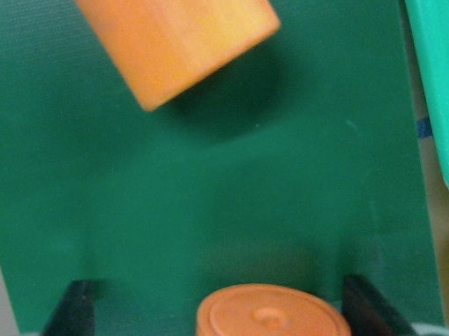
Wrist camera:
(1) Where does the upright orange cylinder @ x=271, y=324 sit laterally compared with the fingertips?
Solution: Right 0.5 in.
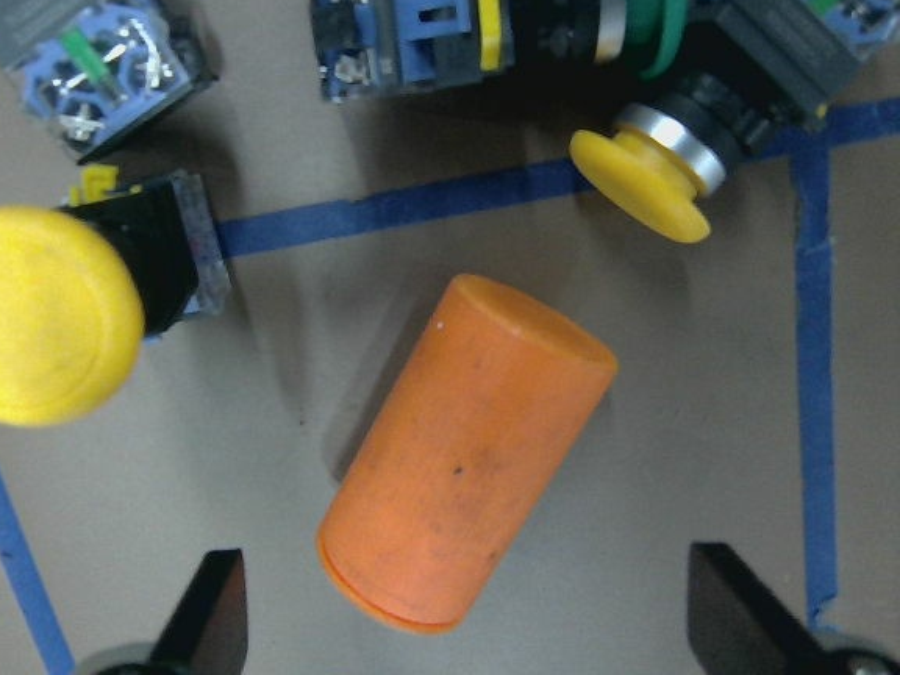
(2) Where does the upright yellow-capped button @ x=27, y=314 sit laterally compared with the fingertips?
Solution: Left 2.9 in.
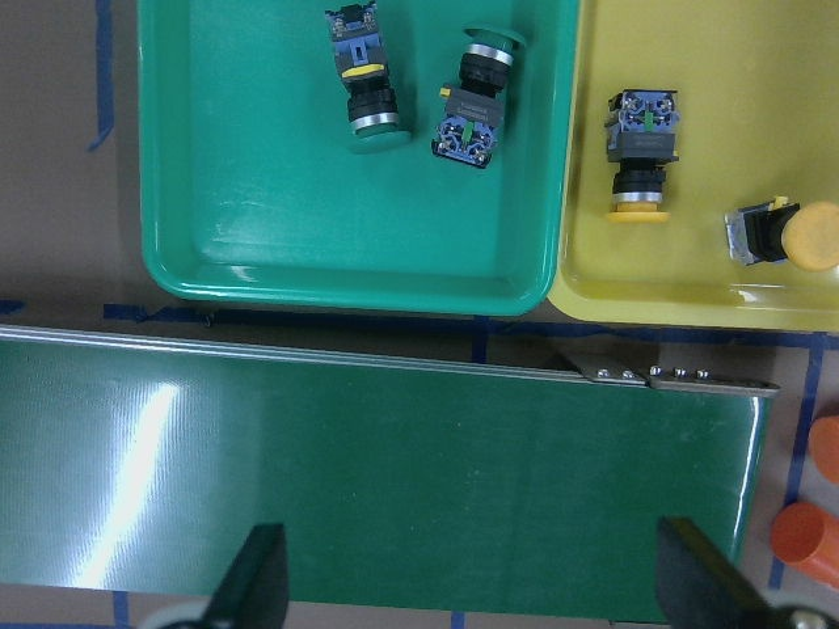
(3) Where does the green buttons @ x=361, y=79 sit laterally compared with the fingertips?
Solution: Left 1.8 in.
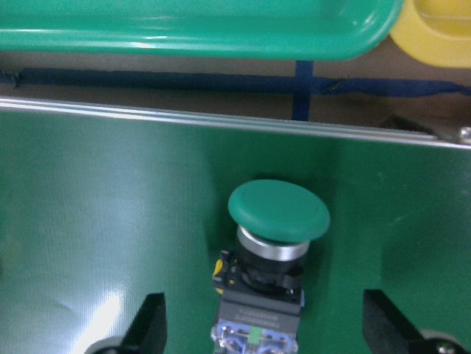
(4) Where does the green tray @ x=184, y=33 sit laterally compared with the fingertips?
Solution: Left 1.5 in.
